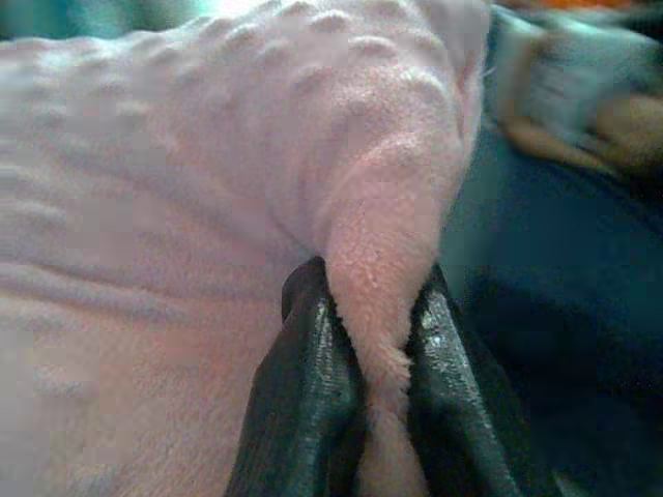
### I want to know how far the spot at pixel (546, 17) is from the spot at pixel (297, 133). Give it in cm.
Approximately 116.6 centimetres

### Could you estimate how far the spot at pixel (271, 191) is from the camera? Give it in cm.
Approximately 10.6 centimetres

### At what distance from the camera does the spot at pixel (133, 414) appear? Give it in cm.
Approximately 8.4 centimetres

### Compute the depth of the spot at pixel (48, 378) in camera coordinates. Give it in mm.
Approximately 90 millimetres

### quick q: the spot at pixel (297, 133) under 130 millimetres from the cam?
Yes

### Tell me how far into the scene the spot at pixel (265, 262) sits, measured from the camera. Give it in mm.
Approximately 106 millimetres

